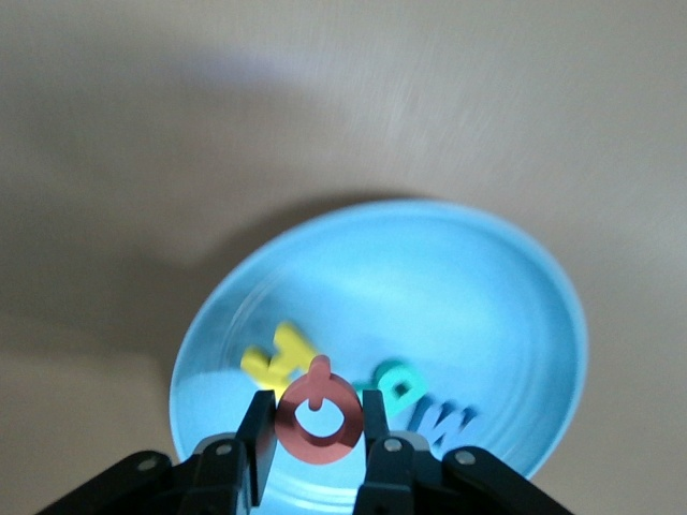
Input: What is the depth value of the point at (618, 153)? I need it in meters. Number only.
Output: 0.195
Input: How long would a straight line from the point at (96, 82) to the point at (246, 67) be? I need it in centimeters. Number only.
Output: 5.5
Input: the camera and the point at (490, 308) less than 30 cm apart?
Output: Yes
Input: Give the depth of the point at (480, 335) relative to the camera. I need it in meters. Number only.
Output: 0.212
